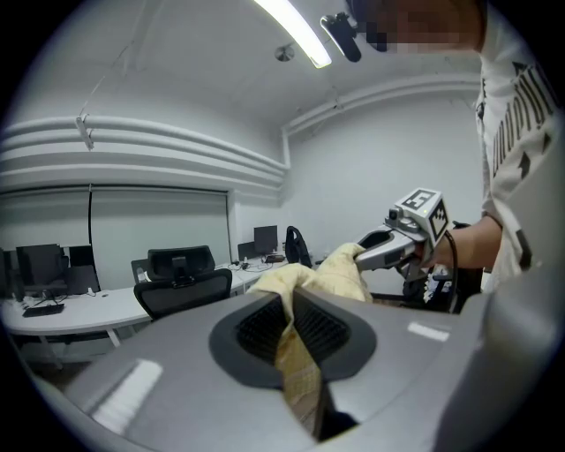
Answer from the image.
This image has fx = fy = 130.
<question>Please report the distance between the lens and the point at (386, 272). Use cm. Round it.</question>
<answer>151 centimetres.</answer>
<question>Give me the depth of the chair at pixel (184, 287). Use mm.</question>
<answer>501 millimetres.</answer>
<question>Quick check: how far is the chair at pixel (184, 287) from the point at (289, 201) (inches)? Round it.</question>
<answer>84 inches.</answer>
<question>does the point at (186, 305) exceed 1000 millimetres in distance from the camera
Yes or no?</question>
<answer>No.</answer>
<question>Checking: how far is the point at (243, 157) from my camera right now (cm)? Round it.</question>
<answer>153 centimetres.</answer>
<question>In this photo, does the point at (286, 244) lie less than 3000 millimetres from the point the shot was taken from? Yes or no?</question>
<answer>Yes.</answer>
